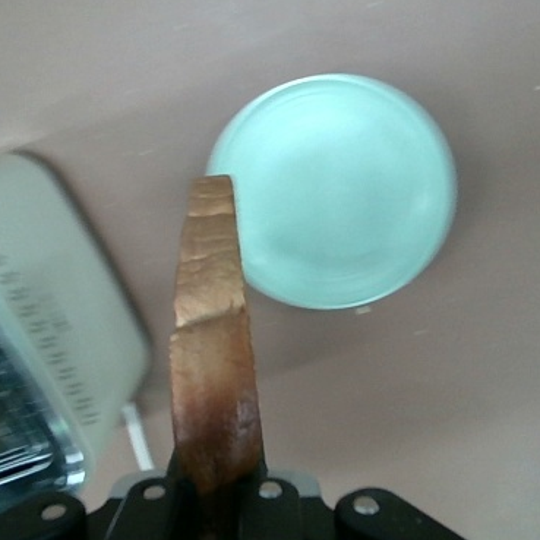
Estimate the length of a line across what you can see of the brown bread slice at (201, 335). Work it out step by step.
Actual span: about 1.7 cm
Endpoints: (171, 339), (249, 331)
Span in the image = sqrt((249 - 171)^2 + (339 - 331)^2) = 78 px
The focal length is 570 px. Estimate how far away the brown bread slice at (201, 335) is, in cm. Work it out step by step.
Distance = focal length * actual span / span in the image = 570 * 1.7 / 78 = 12.4 cm
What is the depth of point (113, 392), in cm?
42.8
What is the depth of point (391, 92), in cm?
43.9
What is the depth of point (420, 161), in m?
0.459
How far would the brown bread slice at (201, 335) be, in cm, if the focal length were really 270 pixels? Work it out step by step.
Distance = focal length * actual span / span in the image = 270 * 1.7 / 78 = 5.9 cm
